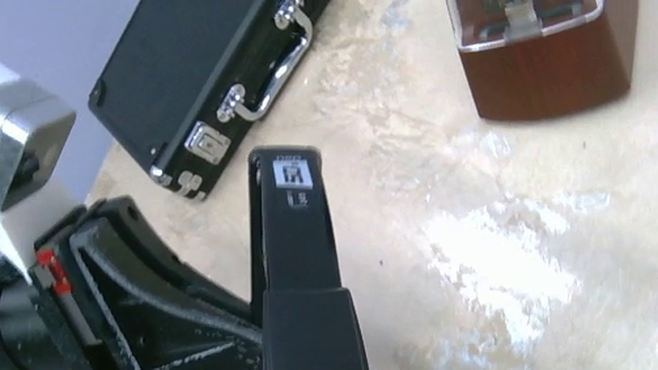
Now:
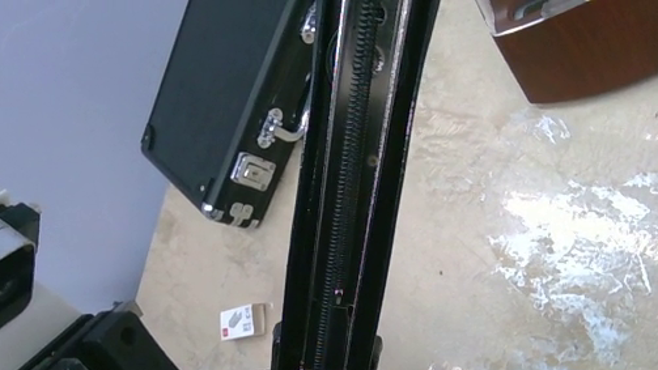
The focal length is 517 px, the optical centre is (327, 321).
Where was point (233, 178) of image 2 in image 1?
[187, 146]
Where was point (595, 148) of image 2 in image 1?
[531, 166]
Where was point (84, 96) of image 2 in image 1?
[31, 36]
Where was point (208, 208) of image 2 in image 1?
[157, 172]
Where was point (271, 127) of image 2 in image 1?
[232, 102]
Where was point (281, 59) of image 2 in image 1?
[252, 38]
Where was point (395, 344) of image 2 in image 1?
hidden
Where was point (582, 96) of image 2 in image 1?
[525, 118]
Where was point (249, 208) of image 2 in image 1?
[198, 179]
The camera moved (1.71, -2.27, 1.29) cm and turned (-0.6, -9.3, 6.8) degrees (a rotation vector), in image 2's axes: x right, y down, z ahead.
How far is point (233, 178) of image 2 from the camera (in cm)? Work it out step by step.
Match in image 1: (187, 146)
Lens distortion: small
With the camera's turn undone = (187, 146) rotated by (0.6, 9.3, -6.8) degrees = (254, 158)
Shift in x = 254 - 233 = 21 px
Pixels from centre = 254 - 327 = -73 px
Depth = (focal length × move right - pixels from centre × move ahead) / shift = (517 × 1.71 - (-73) × 1.29) / 21 = (884.07 - (-94.17)) / 21 = 978.24 / 21 = 46.6 cm
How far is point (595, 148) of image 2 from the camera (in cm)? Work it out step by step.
Match in image 1: (531, 166)
Lens distortion: small
With the camera's turn undone = (531, 166) rotated by (0.6, 9.3, -6.8) degrees = (614, 117)
Shift in y = 117 - 148 = -31 px
Pixels from centre = 117 - 321 = -204 px
Depth = (focal length × move down - pixels from centre × move ahead) / shift = (517 × (-2.27) - (-204) × 1.29) / (-31) = (-1173.59 - (-263.16)) / (-31) = -910.43 / (-31) = 29.4 cm
